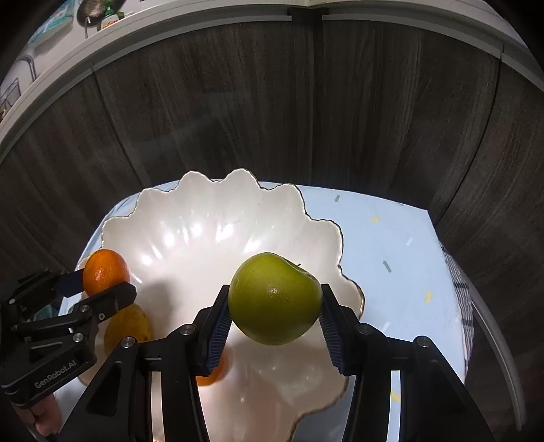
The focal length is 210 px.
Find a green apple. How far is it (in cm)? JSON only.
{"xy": [274, 298], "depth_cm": 8.5}
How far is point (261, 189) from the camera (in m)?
0.217
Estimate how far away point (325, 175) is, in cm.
54.2
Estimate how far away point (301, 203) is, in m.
0.194
